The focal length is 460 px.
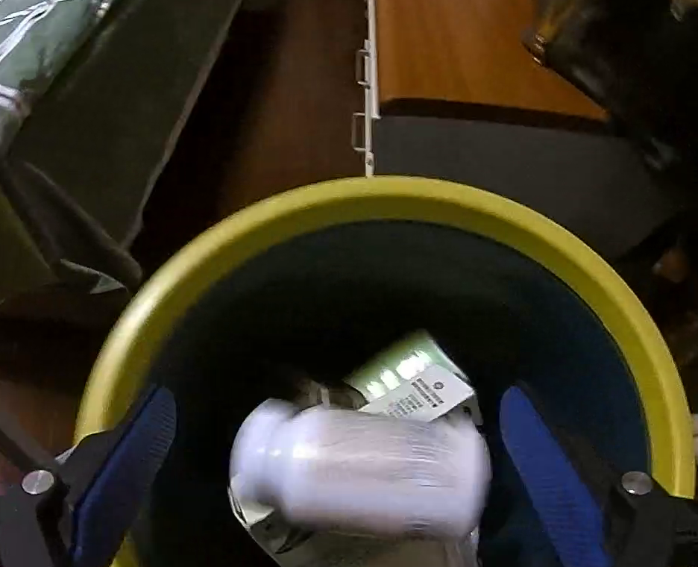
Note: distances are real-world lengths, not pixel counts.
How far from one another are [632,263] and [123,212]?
2.622ft

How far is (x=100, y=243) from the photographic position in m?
0.602

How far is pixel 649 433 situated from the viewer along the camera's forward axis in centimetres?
15.4

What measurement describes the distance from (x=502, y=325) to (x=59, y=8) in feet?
2.714

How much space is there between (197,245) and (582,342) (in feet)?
0.579

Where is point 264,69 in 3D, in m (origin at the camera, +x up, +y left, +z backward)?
(0.748, 0.293, -1.460)

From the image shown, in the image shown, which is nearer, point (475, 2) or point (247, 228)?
point (247, 228)

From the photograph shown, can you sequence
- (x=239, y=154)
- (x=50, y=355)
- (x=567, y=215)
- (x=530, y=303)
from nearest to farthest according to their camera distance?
(x=530, y=303) < (x=567, y=215) < (x=50, y=355) < (x=239, y=154)

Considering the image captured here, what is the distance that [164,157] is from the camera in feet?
2.807

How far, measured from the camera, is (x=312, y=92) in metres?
1.390

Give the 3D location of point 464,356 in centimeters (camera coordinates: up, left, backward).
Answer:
(-4.2, -6.6, -25.5)

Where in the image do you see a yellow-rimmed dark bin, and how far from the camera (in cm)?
(588,257), 18.1 cm

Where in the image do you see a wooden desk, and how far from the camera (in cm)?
(446, 4), 55.7 cm

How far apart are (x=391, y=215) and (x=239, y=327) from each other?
86 mm

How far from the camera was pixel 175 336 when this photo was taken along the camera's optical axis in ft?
0.585

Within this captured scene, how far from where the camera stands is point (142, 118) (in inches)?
30.31

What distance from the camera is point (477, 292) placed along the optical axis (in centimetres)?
22.1

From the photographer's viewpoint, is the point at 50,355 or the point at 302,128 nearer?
the point at 50,355

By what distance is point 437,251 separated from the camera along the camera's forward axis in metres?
0.213

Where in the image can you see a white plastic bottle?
[364,470]
